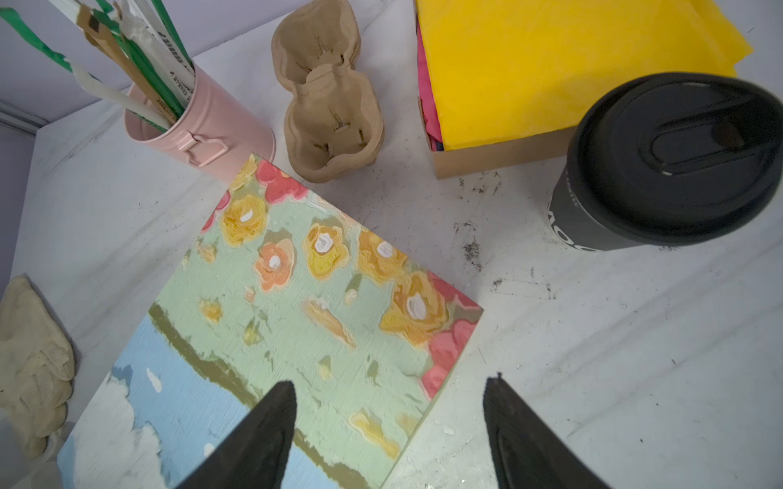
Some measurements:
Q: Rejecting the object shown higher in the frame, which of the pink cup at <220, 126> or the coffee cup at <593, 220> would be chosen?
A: the coffee cup
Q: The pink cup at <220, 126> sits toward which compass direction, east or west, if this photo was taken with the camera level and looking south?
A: east
